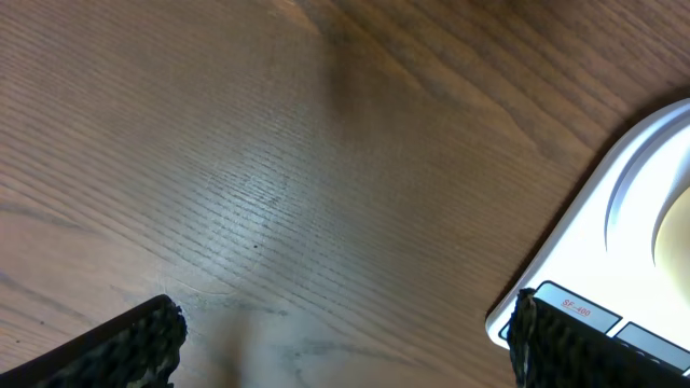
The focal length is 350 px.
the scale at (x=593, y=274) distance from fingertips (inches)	8.4
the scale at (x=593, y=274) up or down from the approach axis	down
